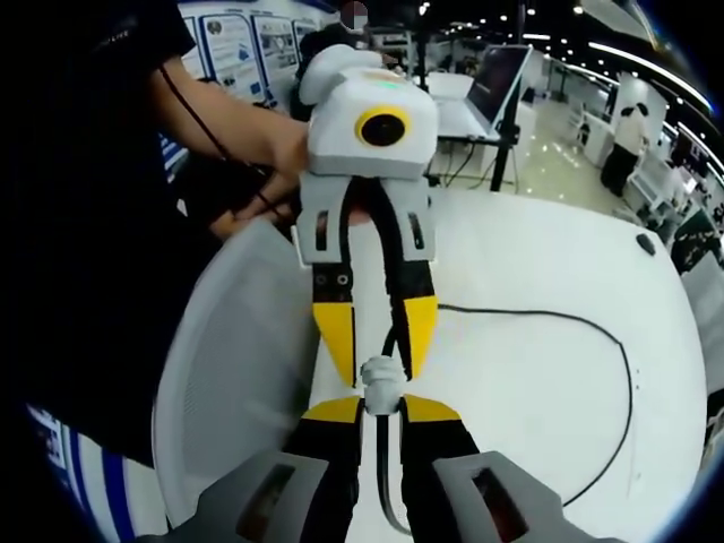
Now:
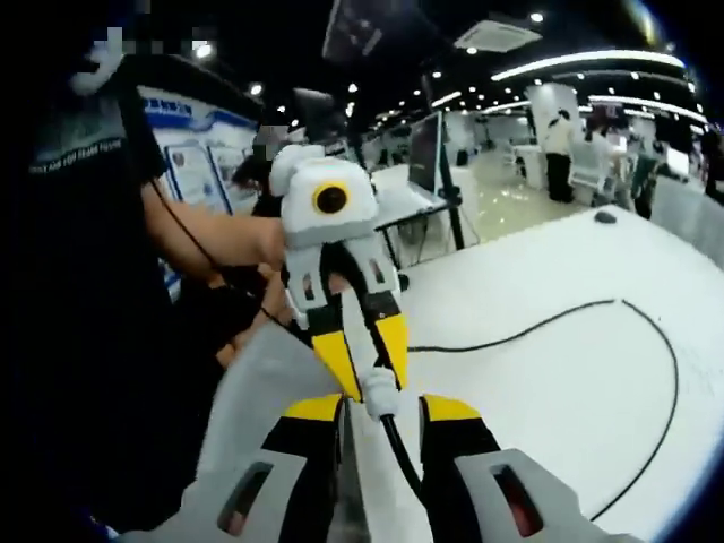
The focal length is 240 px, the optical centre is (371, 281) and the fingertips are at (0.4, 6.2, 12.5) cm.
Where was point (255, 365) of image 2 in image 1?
[237, 268]
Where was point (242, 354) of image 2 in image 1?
[227, 249]
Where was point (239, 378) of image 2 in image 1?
[218, 280]
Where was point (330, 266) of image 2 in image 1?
[356, 201]
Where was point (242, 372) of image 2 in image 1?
[223, 274]
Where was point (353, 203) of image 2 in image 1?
[409, 140]
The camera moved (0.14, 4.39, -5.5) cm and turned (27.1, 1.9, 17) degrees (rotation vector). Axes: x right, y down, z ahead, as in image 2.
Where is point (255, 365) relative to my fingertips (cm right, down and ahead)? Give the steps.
Match in image 1: (237, 268)
Lens distortion: too large to triangulate
Depth ≈ 28.7 cm
Right of the camera ≈ -16.0 cm
Down from the camera ≈ 11.6 cm
Offset = (right, down, depth) − fingertips = (-16.0, 11.6, 28.7) − (0.4, 6.2, 12.5) = (-16.4, 5.4, 16.2) cm
Between the fingers? no
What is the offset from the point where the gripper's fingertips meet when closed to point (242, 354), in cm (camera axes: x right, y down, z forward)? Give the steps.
Match in image 1: (227, 249)
Lens distortion: too large to triangulate
Depth ≈ 28.4 cm
Right of the camera ≈ -17.7 cm
Down from the camera ≈ 10.0 cm
Offset = (right, down, depth) − fingertips = (-17.7, 10.0, 28.4) − (0.4, 6.2, 12.5) = (-18.1, 3.8, 15.9) cm
Between the fingers? no
